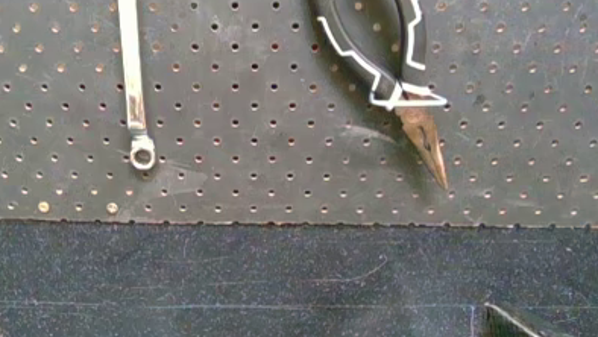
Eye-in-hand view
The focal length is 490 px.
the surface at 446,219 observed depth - 38.0 cm.
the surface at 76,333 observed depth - 26.9 cm.
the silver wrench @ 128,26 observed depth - 29.9 cm.
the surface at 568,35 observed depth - 33.5 cm.
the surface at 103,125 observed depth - 32.6 cm.
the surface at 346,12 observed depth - 31.5 cm.
